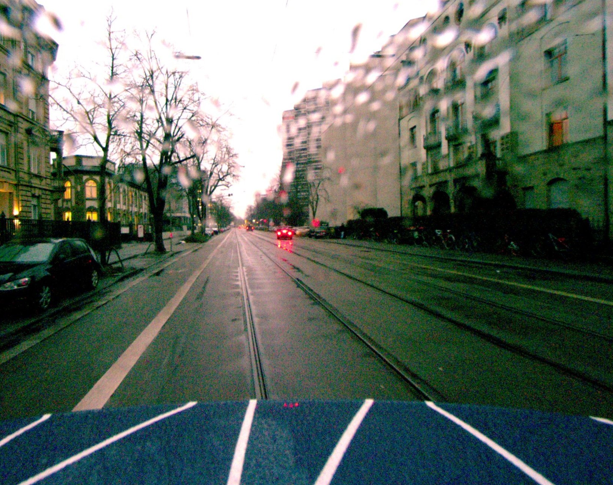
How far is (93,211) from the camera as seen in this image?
34881mm

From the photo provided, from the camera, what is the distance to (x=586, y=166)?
19.1 m

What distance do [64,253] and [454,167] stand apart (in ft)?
90.6

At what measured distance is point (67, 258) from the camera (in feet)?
24.9

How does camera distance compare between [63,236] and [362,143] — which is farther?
[362,143]

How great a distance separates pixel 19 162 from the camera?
66.3 ft

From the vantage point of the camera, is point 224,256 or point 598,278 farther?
point 224,256

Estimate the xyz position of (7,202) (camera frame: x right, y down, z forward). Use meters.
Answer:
(-19.83, -2.58, 19.94)

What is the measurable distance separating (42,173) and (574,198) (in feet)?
110

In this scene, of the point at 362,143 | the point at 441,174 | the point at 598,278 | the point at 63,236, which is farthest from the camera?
the point at 362,143

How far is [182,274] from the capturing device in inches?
479

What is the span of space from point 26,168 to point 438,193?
30.3 m

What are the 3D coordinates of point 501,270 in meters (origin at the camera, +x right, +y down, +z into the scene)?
(6.27, 0.90, 12.58)

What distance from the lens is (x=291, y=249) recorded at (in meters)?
23.2

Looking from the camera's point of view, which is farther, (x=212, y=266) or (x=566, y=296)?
(x=212, y=266)

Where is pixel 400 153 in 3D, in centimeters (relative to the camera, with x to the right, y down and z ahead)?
(1084, -1073, 4312)

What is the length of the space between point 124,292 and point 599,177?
21.5 meters

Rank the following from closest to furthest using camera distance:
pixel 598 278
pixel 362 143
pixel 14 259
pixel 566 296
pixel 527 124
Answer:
1. pixel 14 259
2. pixel 566 296
3. pixel 598 278
4. pixel 527 124
5. pixel 362 143

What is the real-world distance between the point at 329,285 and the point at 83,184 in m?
35.5

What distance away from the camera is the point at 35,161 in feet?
74.0

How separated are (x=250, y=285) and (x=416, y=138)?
3008 centimetres

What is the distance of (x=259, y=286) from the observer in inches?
370

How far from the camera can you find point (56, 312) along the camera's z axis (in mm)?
6660
